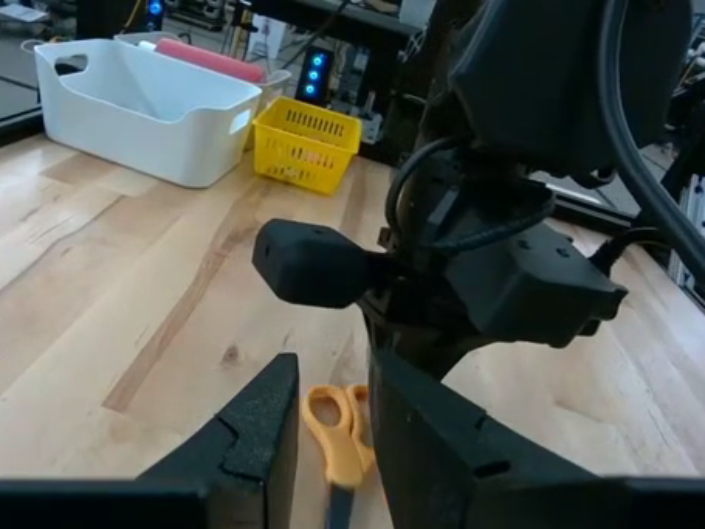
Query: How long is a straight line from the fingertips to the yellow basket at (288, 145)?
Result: roughly 0.443 m
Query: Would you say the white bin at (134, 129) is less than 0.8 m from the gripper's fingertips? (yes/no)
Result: yes
